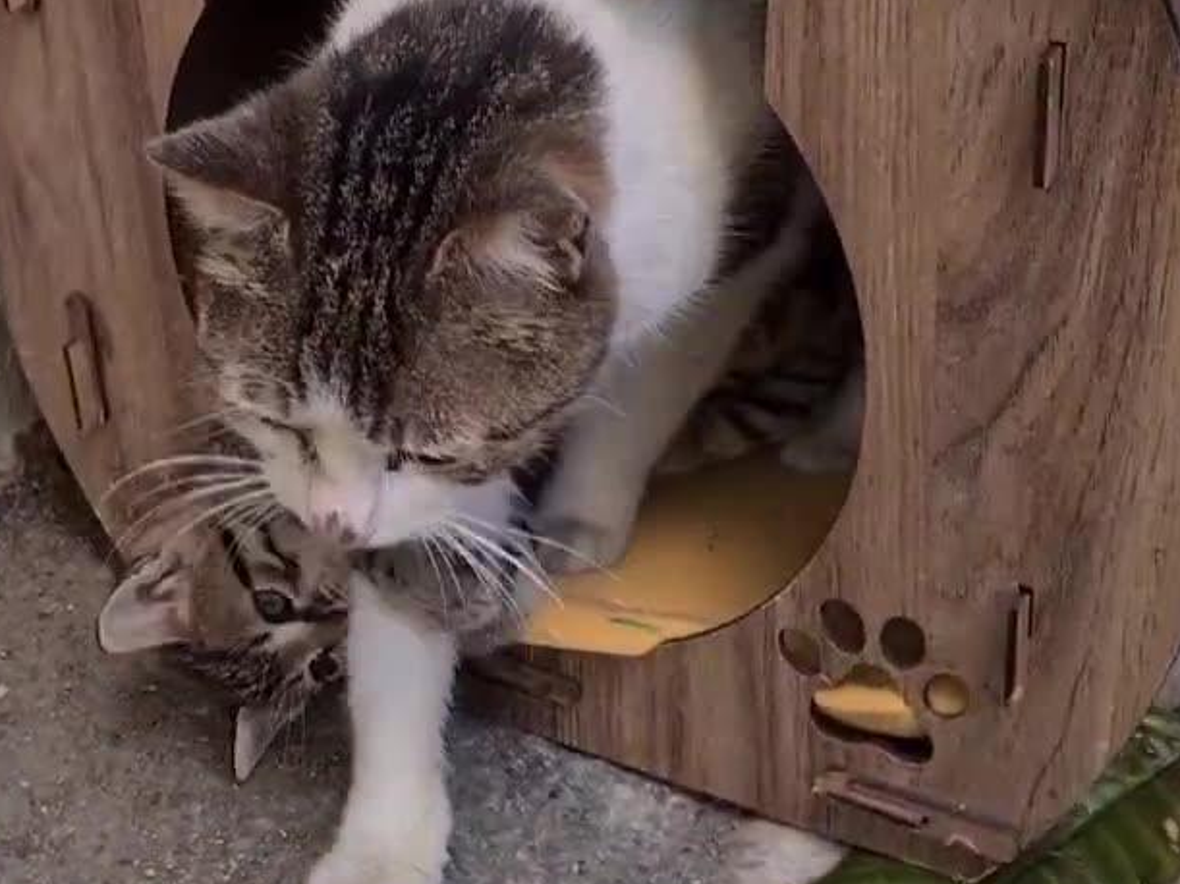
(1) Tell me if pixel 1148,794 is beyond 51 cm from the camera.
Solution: yep
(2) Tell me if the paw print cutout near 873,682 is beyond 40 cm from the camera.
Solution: yep
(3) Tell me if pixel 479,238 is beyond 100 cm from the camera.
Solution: nope
